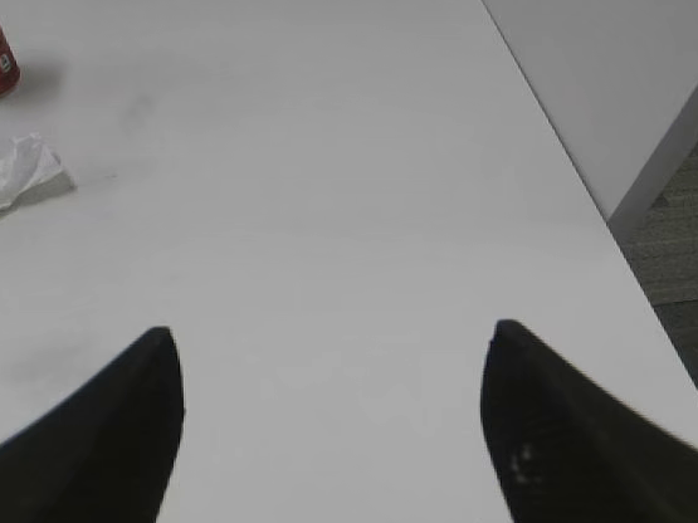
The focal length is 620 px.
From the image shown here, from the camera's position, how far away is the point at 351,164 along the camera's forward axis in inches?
18.78

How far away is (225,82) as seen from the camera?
1.726 ft

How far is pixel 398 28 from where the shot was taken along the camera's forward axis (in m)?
0.587

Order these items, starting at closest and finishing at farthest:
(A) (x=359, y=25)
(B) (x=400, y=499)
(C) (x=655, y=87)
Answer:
(B) (x=400, y=499) < (C) (x=655, y=87) < (A) (x=359, y=25)

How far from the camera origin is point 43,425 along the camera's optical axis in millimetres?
84

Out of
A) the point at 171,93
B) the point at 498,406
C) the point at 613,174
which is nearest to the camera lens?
the point at 498,406

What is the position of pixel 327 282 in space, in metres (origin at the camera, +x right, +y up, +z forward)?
(-0.014, -0.014, 0.411)

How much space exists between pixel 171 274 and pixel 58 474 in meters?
0.345

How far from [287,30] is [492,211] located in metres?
0.271

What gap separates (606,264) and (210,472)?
0.966 ft

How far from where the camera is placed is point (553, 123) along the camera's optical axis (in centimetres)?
52.0

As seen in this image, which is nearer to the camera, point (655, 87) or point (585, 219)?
point (655, 87)

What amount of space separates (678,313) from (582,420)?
1355mm

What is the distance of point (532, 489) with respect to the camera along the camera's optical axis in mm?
100

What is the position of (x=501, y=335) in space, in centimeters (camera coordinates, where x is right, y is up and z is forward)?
(2.7, -1.3, 11.2)

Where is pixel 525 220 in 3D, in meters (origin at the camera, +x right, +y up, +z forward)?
(0.129, 0.030, 0.454)

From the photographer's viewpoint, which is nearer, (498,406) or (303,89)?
(498,406)

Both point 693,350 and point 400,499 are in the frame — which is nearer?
point 400,499

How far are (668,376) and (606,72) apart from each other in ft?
0.708

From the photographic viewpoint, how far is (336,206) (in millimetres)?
450

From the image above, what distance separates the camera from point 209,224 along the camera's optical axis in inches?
17.09

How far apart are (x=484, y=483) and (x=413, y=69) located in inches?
14.21

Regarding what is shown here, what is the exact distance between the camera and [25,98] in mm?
499
